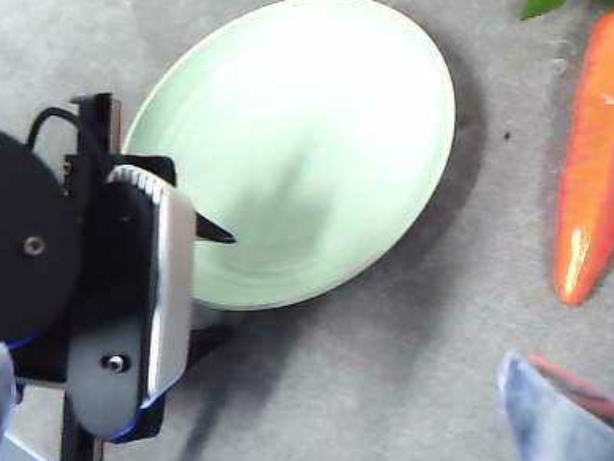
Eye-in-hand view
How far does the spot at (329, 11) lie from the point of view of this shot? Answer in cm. 41.7cm
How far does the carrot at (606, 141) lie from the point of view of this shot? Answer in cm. 32.0cm
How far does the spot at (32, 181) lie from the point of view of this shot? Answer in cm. 19.7cm
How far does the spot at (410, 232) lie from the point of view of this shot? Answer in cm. 36.3cm
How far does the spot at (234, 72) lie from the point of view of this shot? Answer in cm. 45.4cm
